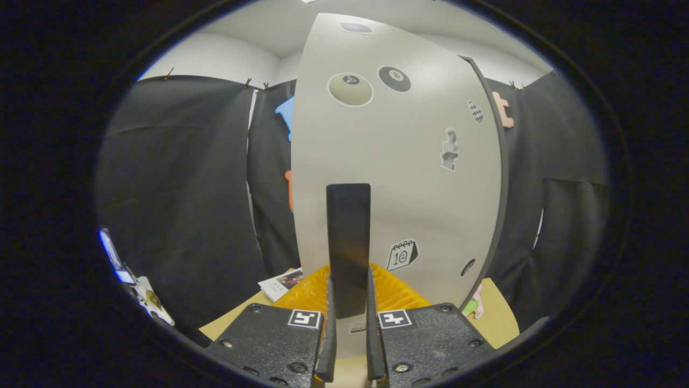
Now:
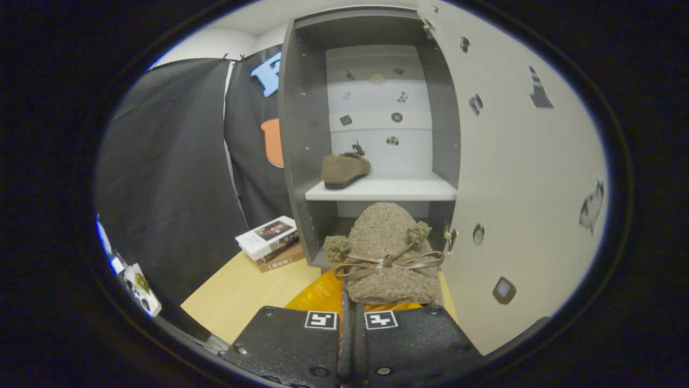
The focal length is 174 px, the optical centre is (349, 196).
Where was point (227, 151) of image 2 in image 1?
[249, 193]
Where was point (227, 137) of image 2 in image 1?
[250, 178]
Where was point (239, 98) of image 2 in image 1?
[262, 137]
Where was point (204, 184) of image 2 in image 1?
[224, 222]
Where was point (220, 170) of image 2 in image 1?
[241, 210]
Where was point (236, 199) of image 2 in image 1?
[255, 239]
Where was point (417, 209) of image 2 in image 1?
hidden
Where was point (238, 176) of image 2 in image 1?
[259, 218]
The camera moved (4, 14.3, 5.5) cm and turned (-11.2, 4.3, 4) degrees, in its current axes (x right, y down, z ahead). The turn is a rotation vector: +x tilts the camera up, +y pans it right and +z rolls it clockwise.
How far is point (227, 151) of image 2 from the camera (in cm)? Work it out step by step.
In image 1: (249, 193)
Lens distortion: too large to triangulate
Depth ≈ 80.8 cm
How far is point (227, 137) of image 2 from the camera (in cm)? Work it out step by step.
In image 1: (250, 178)
Lens distortion: too large to triangulate
Depth ≈ 76.3 cm
